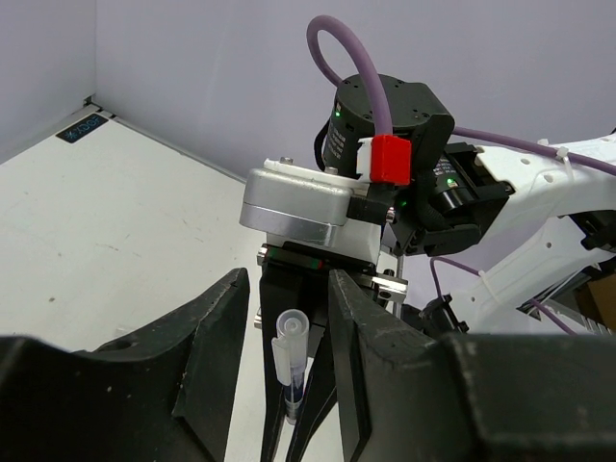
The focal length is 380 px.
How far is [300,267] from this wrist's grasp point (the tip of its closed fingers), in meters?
0.04

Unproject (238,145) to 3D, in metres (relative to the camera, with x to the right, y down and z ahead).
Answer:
(-0.132, -0.187, 0.797)

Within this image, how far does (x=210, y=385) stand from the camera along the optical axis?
0.09 m

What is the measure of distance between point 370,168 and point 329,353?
100 millimetres

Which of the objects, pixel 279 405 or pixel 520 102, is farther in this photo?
pixel 520 102

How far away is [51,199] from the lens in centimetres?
58.6

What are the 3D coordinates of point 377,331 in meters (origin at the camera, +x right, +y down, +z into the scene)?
(0.017, 0.022, 0.084)

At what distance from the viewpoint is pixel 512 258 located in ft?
1.59

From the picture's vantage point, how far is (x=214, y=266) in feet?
2.03

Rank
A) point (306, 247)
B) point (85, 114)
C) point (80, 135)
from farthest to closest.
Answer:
point (85, 114) > point (80, 135) > point (306, 247)

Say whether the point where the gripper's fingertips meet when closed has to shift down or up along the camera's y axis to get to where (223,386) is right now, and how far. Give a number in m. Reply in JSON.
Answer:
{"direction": "down", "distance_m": 0.026}

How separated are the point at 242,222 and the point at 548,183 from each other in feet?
0.85

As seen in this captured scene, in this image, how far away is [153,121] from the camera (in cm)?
81.4

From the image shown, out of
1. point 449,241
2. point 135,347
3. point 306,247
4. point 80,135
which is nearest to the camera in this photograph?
point 135,347

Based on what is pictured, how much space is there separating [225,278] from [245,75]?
654 millimetres

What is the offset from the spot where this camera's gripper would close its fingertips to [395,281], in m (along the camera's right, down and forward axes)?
(0.054, 0.007, 0.046)

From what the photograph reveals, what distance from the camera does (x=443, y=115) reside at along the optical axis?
0.696 feet

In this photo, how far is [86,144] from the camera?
0.69 meters

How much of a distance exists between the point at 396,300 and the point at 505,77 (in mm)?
558

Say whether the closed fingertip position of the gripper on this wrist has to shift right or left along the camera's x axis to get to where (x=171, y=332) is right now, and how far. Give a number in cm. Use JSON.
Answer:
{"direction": "left", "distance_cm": 2.3}

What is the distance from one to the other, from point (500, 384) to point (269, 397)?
191 mm

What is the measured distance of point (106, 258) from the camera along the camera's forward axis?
554mm

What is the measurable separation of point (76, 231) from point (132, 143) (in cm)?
24.7

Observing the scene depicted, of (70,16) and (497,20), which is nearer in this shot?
(497,20)

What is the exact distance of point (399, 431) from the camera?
54mm

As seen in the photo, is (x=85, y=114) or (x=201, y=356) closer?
(x=201, y=356)

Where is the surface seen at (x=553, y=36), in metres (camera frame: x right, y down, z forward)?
(0.369, -0.289, 0.544)
